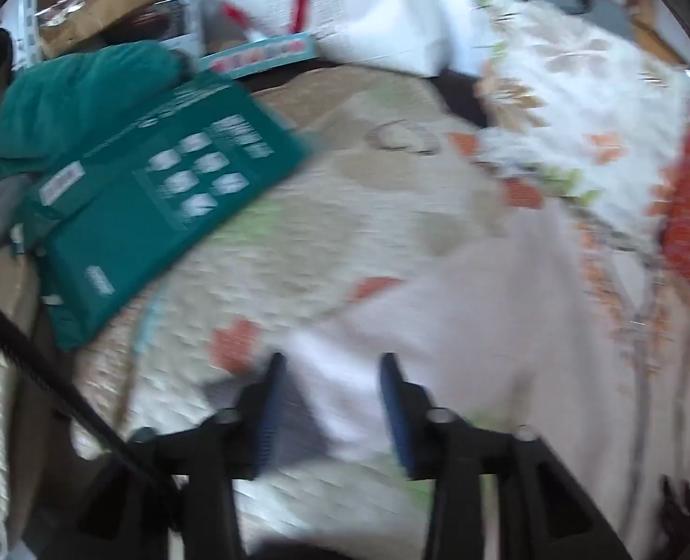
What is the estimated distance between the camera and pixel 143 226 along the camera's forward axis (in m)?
0.206

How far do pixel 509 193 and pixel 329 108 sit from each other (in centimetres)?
30.8

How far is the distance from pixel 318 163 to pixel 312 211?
0.090m

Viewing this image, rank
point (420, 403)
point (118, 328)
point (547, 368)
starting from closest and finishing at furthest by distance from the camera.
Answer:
point (420, 403) < point (118, 328) < point (547, 368)

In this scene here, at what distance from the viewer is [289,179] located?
12.14 inches

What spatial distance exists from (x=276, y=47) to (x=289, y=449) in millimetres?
525

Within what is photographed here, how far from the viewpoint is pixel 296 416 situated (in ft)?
0.581

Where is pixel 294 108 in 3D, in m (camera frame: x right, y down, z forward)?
(-0.071, -0.250, 0.364)

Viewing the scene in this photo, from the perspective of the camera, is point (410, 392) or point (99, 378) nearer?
point (410, 392)

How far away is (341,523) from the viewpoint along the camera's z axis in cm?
13.9

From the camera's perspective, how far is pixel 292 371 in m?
0.194

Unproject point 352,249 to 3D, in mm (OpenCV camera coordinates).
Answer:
(7, -28, 266)

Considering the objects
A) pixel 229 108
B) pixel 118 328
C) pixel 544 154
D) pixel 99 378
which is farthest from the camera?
pixel 544 154

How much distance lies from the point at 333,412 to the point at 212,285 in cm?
13.8

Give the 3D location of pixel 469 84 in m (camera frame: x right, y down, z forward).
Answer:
(0.264, -0.410, 0.466)

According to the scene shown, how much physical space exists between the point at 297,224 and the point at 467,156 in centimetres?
31.3

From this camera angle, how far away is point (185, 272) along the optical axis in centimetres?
22.3

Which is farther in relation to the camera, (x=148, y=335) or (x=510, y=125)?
(x=510, y=125)

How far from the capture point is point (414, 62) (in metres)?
0.440

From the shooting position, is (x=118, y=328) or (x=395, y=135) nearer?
(x=118, y=328)

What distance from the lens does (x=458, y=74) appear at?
50.0cm

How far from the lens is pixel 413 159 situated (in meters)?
0.377

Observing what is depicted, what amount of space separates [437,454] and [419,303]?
18.4 centimetres
